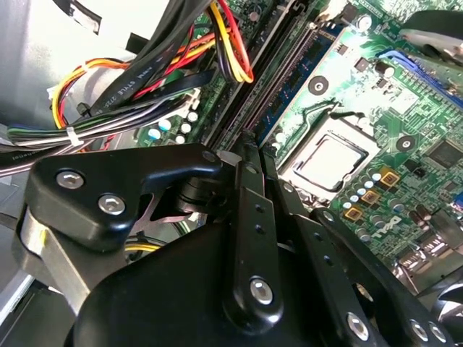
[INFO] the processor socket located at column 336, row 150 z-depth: 18.7 cm
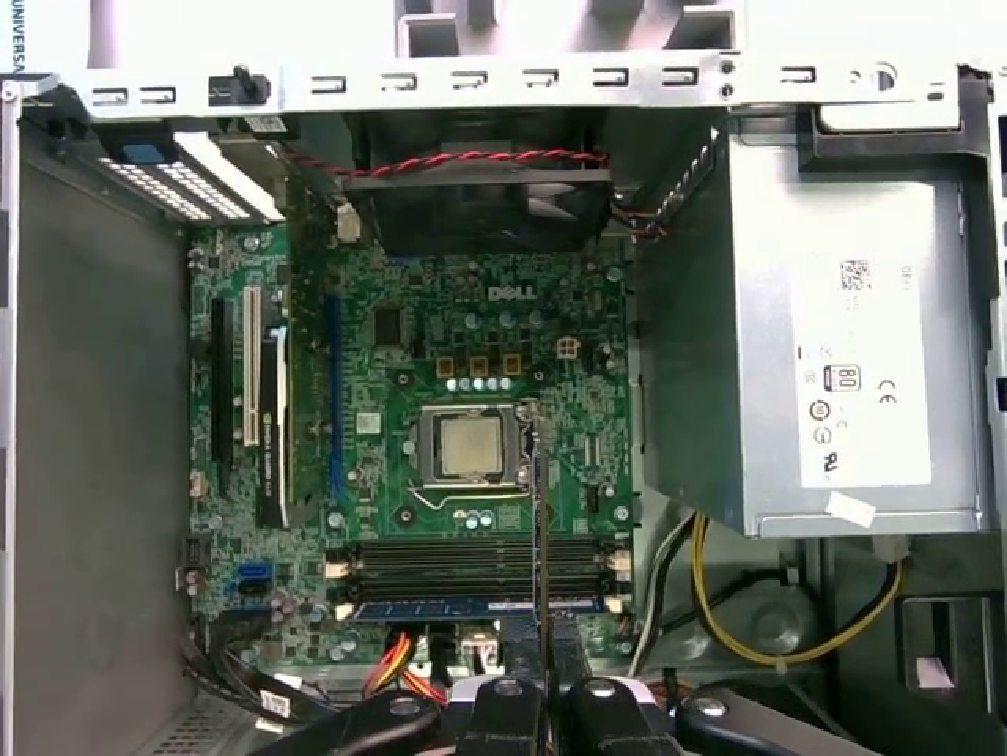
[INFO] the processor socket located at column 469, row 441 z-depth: 34.0 cm
